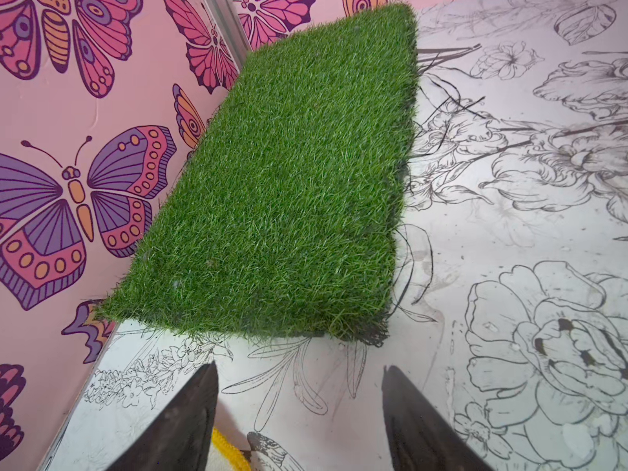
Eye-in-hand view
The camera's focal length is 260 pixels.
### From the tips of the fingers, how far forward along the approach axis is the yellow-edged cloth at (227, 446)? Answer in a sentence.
Projected onto the approach axis, the distance from the fingertips to the yellow-edged cloth at (227, 446) comes to 31 mm.

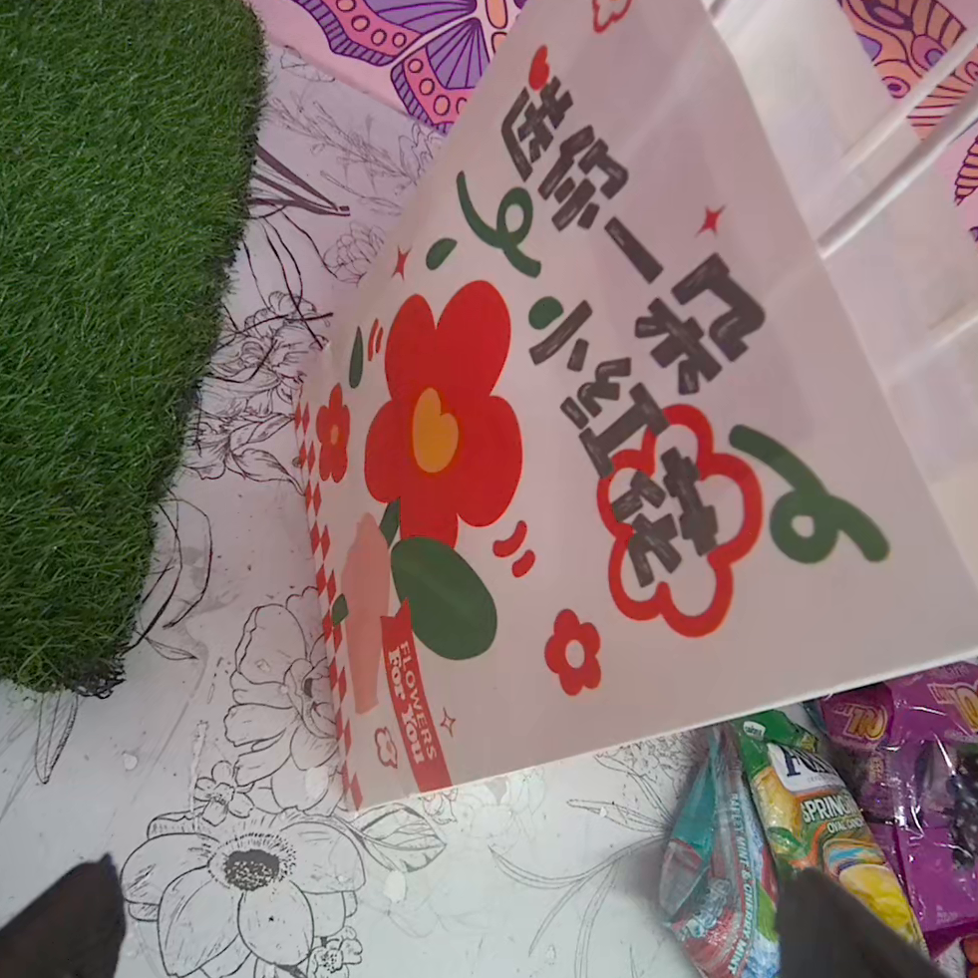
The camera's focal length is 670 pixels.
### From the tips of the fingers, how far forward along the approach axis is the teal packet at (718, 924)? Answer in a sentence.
Projected onto the approach axis, the distance from the fingertips to the teal packet at (718, 924) comes to 155 mm.

